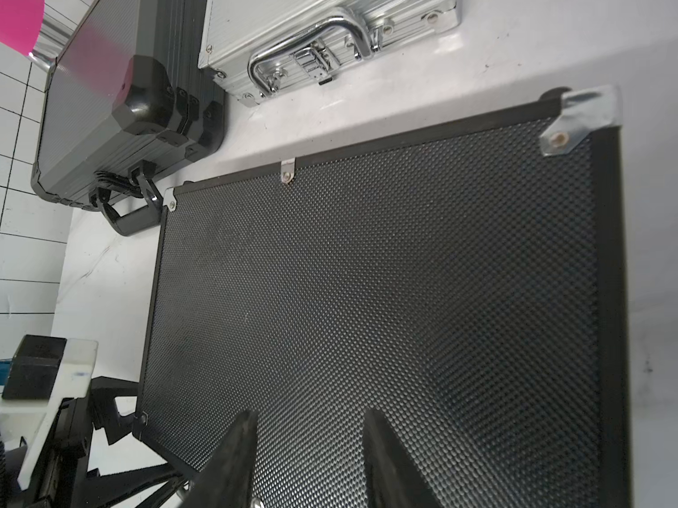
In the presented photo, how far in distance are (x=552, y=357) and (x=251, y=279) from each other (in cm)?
15.7

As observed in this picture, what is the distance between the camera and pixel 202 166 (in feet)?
1.133

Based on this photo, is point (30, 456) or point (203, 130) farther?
point (203, 130)

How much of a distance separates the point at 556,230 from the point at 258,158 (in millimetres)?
253

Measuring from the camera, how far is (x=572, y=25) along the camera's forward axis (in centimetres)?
18.3

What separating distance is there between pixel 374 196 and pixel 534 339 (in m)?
0.088

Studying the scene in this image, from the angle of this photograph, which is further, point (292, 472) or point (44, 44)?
point (44, 44)

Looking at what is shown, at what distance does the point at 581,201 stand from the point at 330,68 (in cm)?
19.9

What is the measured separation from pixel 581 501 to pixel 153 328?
0.279 metres

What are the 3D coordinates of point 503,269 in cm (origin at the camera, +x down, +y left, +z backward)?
(0.6, -6.4, -12.6)

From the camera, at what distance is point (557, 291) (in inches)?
4.58

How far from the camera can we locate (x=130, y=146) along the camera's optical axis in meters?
0.291

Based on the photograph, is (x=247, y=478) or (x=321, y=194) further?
(x=321, y=194)

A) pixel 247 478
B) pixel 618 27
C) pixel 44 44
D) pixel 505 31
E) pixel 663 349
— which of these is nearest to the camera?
pixel 247 478

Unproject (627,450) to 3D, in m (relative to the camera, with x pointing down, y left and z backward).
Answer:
(0.057, -0.089, -0.102)

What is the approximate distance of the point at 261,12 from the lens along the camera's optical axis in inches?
9.04

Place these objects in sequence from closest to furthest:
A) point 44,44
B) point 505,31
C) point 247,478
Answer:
point 247,478
point 505,31
point 44,44

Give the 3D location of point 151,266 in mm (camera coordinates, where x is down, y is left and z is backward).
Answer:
(16, 250, -376)

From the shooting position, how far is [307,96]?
0.276 meters

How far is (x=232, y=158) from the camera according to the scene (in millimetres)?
318

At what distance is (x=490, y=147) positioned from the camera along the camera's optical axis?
13.4 centimetres

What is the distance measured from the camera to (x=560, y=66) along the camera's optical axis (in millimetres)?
182

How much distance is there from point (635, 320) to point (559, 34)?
150mm
